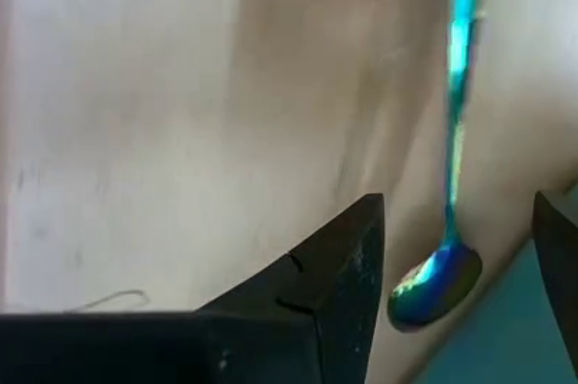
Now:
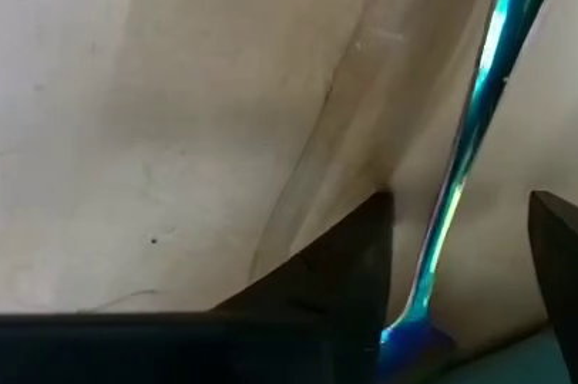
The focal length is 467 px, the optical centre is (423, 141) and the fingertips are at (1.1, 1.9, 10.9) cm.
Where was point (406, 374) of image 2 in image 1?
[448, 295]
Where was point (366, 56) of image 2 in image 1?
[379, 70]
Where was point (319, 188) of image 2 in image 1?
[367, 153]
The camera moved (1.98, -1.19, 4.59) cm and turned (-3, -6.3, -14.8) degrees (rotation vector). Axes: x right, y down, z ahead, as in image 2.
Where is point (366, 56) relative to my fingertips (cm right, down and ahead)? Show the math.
Match in image 1: (379, 70)
Lens distortion: small
With the camera's turn undone = (379, 70) rotated by (3, 6.3, 14.8) degrees = (453, 43)
Shift in x = 453 - 366 = 87 px
Pixels from centre = 453 - 423 = 30 px
Depth = (focal length * move right - pixels from centre * move ahead) / shift = (467 * 1.98 - 30 * 4.59) / 87 = (924.66 - 137.7) / 87 = 786.96 / 87 = 9.0 cm
Right of the camera = (x - centre x) * depth / focal length = (366 - 423) * 9.0 / 467 = -1.1 cm
Down from the camera = (y - centre y) * depth / focal length = (56 - 141) * 9.0 / 467 = -1.6 cm
Offset = (right, down, depth) - fingertips = (-1.1, -1.6, 9.0) - (1.1, 1.9, 10.9) = (-2.2, -3.5, -1.9) cm
Between the fingers? no
